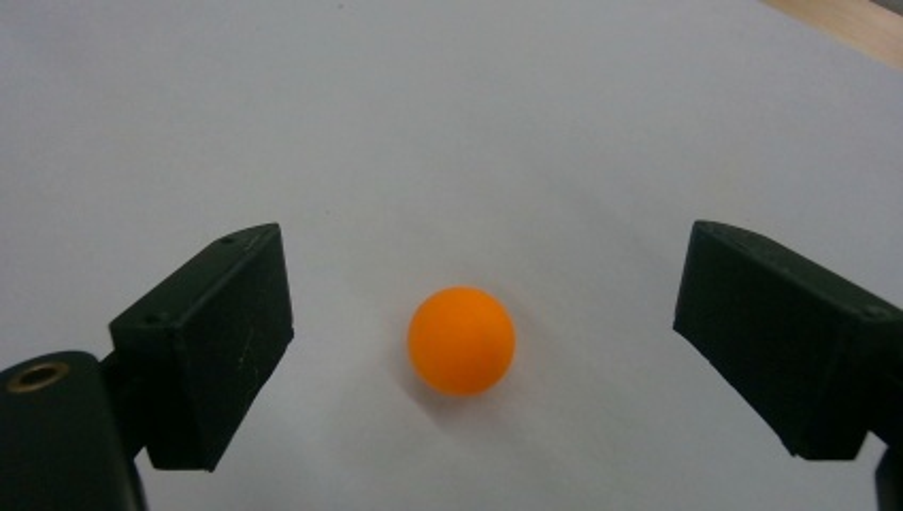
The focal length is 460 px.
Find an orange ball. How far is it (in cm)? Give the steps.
Pixel: (463, 326)
Edge pixels: (462, 288), (462, 394)
Span in pixels = 394 − 288 = 106 px
True span ≈ 3.7 cm
Depth = focal length × true span ÷ span in pixels = 460 × 3.7 ÷ 106 = 16.1 cm
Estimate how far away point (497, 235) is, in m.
0.216
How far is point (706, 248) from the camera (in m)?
0.092
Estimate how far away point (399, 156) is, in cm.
23.4
